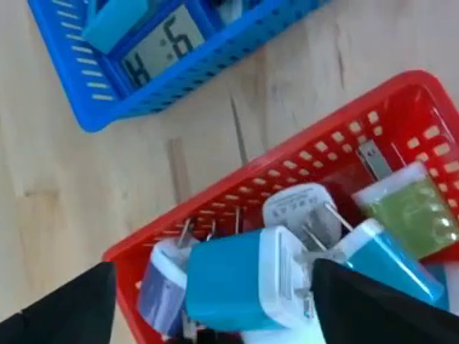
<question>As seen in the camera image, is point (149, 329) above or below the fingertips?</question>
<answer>below</answer>
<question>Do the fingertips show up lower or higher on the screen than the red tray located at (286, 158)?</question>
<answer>lower</answer>
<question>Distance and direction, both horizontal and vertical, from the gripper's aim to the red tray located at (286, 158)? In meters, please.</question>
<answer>right: 0.028, up: 0.024</answer>
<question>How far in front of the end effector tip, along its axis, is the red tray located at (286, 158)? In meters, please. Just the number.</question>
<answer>0.055</answer>
